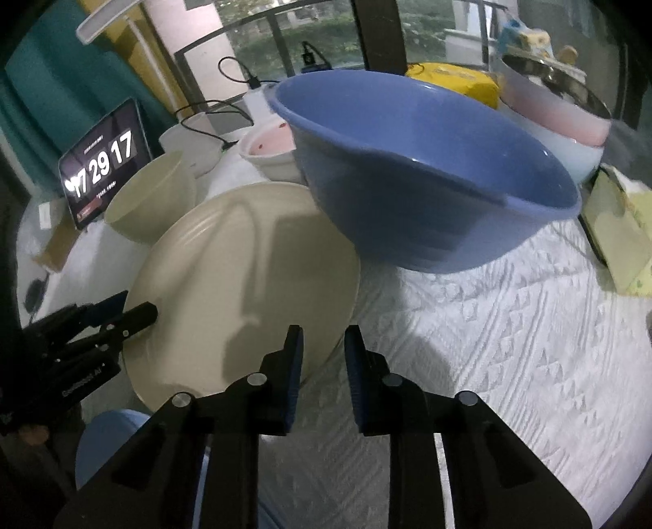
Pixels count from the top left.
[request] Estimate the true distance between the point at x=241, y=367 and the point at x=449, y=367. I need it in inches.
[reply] About 5 in
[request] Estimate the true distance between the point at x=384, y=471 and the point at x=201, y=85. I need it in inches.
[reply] About 88 in
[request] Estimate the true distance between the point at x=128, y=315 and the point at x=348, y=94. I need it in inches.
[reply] About 9 in
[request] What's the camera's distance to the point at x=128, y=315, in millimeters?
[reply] About 144 mm
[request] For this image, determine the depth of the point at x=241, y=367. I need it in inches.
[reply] About 5 in
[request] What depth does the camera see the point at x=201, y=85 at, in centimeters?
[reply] About 142 cm
